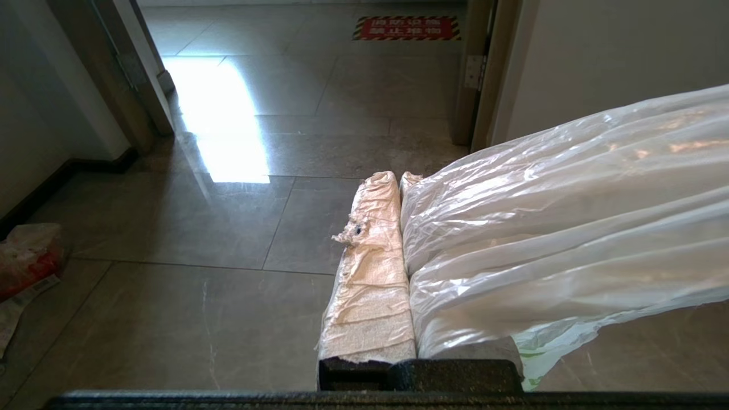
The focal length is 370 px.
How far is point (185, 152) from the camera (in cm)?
130.8
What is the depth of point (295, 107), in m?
1.516
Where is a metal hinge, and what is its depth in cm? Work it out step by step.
Location: (474, 60)
Endpoints: (472, 88), (477, 55)
Size in the image = sqrt((477 - 472)^2 + (88 - 55)^2) = 33 px
Physical size: about 9.4 cm
Depth = focal length * physical size / size in the image = 370 * 9.4 / 33 = 105.4 cm
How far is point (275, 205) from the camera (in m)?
1.087
